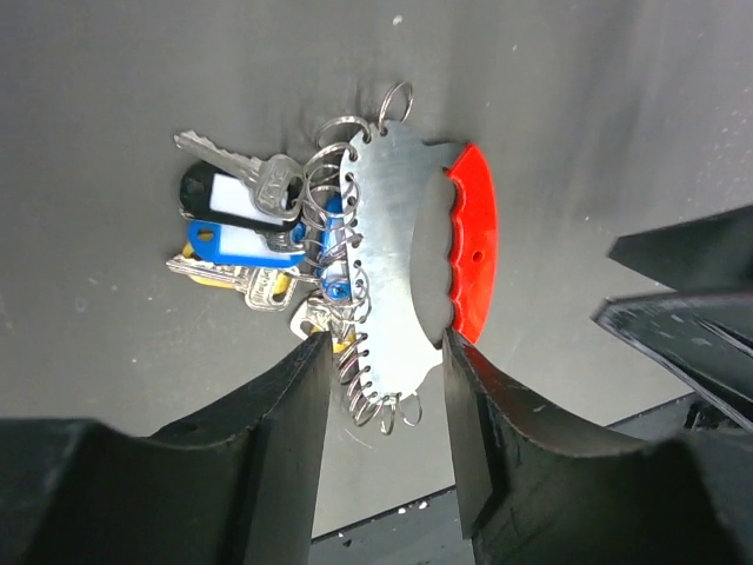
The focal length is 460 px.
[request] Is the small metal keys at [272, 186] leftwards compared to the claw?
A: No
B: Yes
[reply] B: Yes
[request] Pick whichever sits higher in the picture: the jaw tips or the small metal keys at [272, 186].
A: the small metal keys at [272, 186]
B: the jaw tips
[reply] A: the small metal keys at [272, 186]
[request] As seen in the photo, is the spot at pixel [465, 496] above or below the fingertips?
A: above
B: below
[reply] B: below
